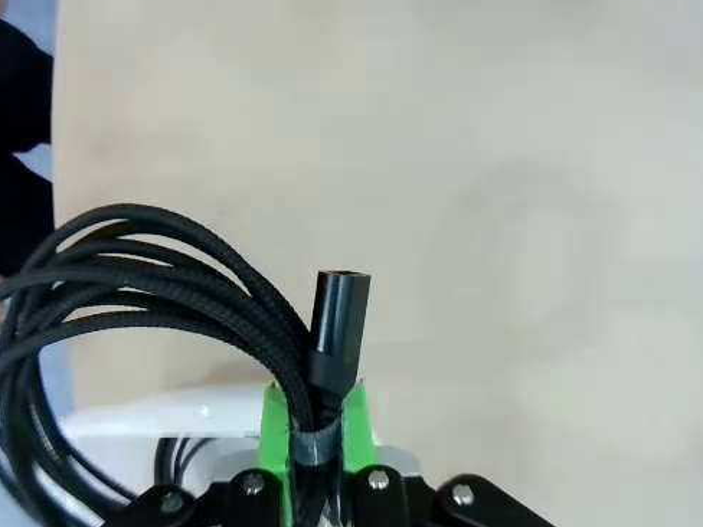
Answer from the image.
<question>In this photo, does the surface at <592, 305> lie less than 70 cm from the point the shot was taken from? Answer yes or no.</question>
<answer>Yes.</answer>
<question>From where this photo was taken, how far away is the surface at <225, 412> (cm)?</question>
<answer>I'd say 24.5 cm.</answer>
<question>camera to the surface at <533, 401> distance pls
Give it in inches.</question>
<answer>Its depth is about 13.4 in.</answer>
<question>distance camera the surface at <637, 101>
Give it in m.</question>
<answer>Maybe 0.307 m.</answer>
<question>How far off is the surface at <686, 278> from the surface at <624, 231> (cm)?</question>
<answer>Estimated: 6.2 cm.</answer>
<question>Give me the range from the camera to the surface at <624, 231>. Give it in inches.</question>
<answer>Estimated at 12.6 in.</answer>
